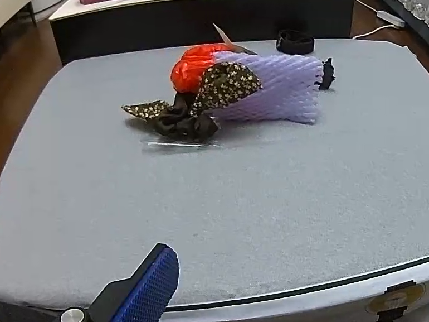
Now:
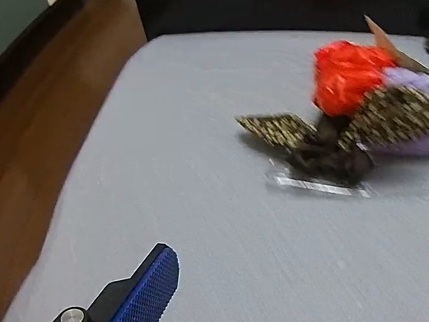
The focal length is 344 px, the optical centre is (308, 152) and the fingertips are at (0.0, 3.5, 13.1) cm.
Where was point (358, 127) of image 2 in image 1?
[199, 97]
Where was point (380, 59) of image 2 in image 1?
[217, 49]
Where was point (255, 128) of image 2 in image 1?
[135, 112]
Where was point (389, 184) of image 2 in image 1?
[231, 140]
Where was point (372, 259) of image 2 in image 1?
[215, 189]
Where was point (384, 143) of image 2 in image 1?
[218, 105]
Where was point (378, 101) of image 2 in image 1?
[209, 75]
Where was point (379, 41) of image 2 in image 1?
[222, 40]
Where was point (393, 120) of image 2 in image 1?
[220, 86]
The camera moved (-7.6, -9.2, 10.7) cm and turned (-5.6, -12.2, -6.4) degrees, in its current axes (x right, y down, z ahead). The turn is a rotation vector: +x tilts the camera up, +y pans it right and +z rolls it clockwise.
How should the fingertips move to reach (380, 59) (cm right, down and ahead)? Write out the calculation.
In image 1: (217, 49)
Lens distortion: too large to triangulate
Estimated depth ≈ 31.0 cm
Right of the camera ≈ 6.8 cm
Down from the camera ≈ -8.7 cm
Offset = (right, down, depth) − fingertips = (6.8, -8.7, 31.0) − (0.0, 3.5, 13.1) = (6.8, -12.2, 17.9) cm
Between the fingers? no
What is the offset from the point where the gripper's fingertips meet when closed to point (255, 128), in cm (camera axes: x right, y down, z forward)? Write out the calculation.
In image 1: (135, 112)
Lens distortion: too large to triangulate
Estimated depth ≈ 33.6 cm
Right of the camera = (x − centre x) × depth ÷ focal length = (255 − 308) × 33.6 ÷ 344 = -5.2 cm
Down from the camera = (y − centre y) × depth ÷ focal length = (128 − 152) × 33.6 ÷ 344 = -2.3 cm
Offset = (right, down, depth) − fingertips = (-5.2, -2.3, 33.6) − (0.0, 3.5, 13.1) = (-5.2, -5.8, 20.5) cm
Between the fingers? no
